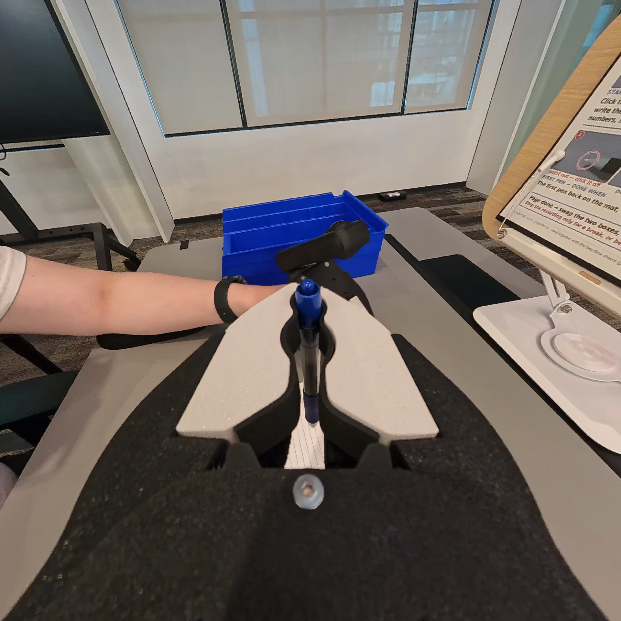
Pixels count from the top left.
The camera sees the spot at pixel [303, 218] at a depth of 601 mm.
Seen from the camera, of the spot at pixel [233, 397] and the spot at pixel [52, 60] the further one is the spot at pixel [52, 60].
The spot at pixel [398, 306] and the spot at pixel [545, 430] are 232 mm apart.
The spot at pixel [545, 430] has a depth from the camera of 273 mm.
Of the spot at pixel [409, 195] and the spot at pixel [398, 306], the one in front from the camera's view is the spot at pixel [398, 306].
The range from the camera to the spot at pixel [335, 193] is 2811 mm.
